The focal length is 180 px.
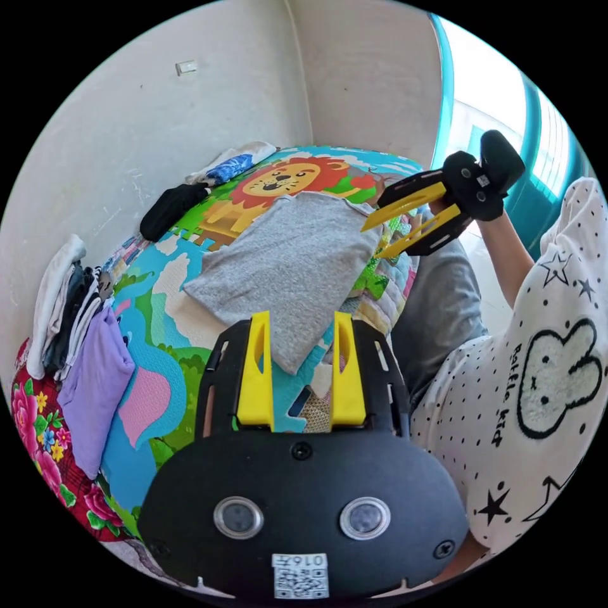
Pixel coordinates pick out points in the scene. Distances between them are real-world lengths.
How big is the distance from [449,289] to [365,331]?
38.2 centimetres

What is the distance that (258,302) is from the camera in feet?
0.84

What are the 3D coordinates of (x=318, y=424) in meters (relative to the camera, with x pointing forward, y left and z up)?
(0.198, -0.016, -0.143)

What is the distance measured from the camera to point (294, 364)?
20.9 centimetres

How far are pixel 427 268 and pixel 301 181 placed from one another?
43.0cm

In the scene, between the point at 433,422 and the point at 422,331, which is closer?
the point at 433,422

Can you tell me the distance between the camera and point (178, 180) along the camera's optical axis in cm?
62.7

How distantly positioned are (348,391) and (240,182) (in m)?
0.77

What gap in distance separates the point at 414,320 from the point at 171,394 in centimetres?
53.3

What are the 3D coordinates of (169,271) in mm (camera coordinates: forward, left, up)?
(359, 339, 97)

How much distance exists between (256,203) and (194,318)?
34.8cm

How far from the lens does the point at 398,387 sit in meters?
0.07

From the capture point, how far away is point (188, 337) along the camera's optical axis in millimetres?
260

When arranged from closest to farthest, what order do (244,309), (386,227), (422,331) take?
(244,309)
(386,227)
(422,331)

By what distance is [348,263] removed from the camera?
0.27 metres

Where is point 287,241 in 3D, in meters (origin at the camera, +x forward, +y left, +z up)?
(0.302, 0.034, 0.122)

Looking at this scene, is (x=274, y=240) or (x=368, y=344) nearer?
(x=368, y=344)

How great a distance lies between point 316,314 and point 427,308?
1.019 feet

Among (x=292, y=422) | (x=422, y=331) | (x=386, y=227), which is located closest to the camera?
(x=292, y=422)

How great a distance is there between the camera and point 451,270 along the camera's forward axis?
1.066ft

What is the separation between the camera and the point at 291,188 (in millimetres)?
442

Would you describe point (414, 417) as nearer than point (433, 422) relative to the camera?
No

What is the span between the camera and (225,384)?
7.1cm
